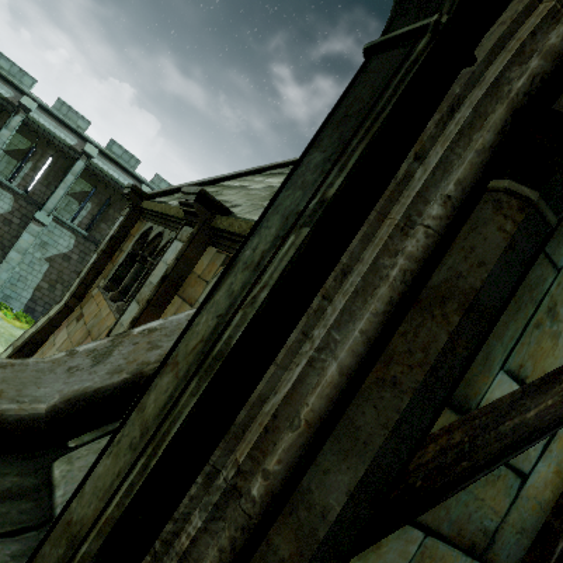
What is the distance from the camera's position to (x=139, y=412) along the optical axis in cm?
125

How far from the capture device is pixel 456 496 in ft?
6.05

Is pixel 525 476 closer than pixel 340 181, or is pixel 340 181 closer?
pixel 340 181

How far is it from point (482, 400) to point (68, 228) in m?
26.1

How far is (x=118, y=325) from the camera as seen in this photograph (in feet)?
21.6

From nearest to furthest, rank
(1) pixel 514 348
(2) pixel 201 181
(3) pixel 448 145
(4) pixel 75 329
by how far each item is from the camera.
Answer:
1. (3) pixel 448 145
2. (1) pixel 514 348
3. (4) pixel 75 329
4. (2) pixel 201 181

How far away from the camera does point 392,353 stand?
3.79 feet

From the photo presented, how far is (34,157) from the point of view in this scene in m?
22.7

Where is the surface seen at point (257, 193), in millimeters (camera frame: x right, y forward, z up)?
(-483, 8265, 1639)

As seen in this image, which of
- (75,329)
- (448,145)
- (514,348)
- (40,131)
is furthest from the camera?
(40,131)

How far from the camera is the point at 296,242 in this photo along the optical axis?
1.15m

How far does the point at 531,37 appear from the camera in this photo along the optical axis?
4.13ft

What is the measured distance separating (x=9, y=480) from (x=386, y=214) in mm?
1600

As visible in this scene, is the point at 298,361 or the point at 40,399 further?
the point at 40,399

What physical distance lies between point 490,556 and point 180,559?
1.57 meters

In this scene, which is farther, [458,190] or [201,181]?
[201,181]

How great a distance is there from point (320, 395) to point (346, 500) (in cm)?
25

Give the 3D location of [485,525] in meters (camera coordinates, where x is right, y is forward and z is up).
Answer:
(0.83, 1.98, -1.02)

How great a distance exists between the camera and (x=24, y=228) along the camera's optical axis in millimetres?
23003

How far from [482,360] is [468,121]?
2.77ft

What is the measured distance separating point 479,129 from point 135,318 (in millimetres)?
5638

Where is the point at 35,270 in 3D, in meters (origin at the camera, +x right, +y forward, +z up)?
(-13.66, 23.57, 0.64)

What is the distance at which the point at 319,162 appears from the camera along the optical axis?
1290mm
